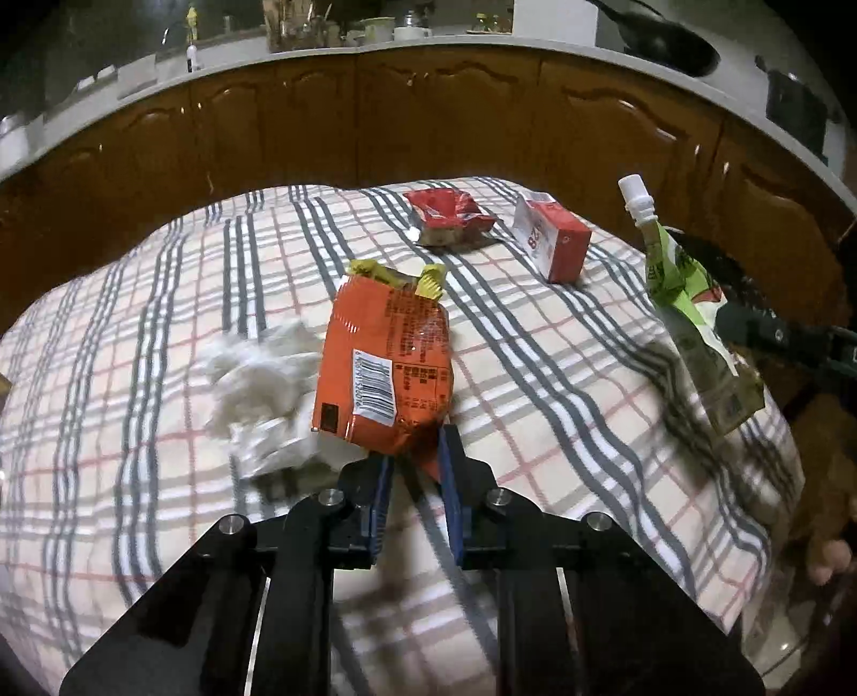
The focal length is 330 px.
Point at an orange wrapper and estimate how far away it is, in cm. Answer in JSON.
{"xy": [383, 370], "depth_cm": 11.0}
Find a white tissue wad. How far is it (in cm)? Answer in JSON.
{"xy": [252, 375], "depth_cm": 11.6}
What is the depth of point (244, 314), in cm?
20.8
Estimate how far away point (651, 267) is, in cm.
12.9
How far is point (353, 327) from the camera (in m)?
0.113
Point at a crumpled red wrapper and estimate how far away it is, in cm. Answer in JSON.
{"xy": [448, 217], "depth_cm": 26.4}
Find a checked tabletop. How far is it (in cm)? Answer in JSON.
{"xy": [563, 386], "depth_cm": 17.4}
